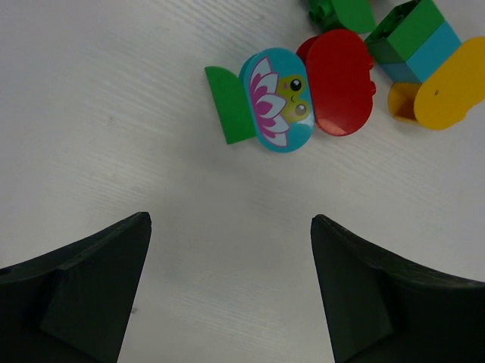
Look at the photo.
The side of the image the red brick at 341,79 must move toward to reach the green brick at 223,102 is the left.
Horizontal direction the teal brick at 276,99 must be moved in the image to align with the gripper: left.
